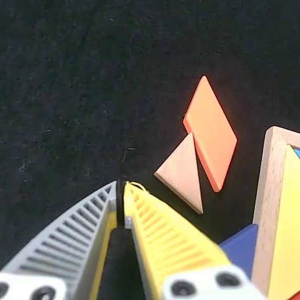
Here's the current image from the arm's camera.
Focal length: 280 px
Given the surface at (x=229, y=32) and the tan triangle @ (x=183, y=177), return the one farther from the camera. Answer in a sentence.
Looking at the surface at (x=229, y=32) and the tan triangle @ (x=183, y=177), the one further back is the surface at (x=229, y=32).
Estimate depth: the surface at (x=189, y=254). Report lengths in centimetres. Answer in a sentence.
The camera sees the surface at (x=189, y=254) at a depth of 8.8 cm.
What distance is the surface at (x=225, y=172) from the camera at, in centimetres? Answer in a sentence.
From where the picture was taken, the surface at (x=225, y=172) is about 17.0 cm away.
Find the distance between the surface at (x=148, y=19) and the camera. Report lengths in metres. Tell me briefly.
The surface at (x=148, y=19) is at a depth of 0.203 m.
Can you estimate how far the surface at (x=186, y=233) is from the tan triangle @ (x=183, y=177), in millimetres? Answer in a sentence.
Measured point to point, the tan triangle @ (x=183, y=177) and the surface at (x=186, y=233) are 67 mm apart.
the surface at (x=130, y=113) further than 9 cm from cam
yes
